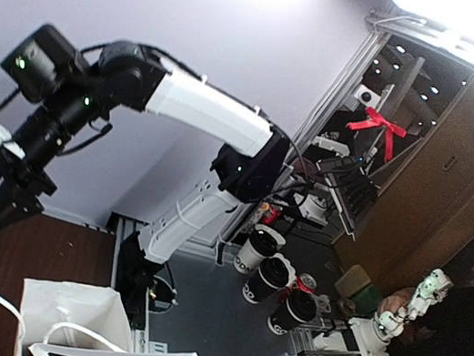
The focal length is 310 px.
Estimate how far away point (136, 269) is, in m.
0.551
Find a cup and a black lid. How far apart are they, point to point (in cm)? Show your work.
Cup: pixel (275, 273), depth ~ 75.3 cm
Black lid: pixel (263, 241), depth ~ 82.6 cm
Gap in the image plane ~ 7.8 cm
Depth gap = 82.6 - 75.3 = 7.3 cm
Distance = sqrt(gap in the image plane**2 + depth gap**2) = sqrt(7.8**2 + 7.3**2) = 10.7 cm
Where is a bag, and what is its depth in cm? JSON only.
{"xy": [81, 319], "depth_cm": 35.5}
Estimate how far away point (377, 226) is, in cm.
254.9
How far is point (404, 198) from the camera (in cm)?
231.1
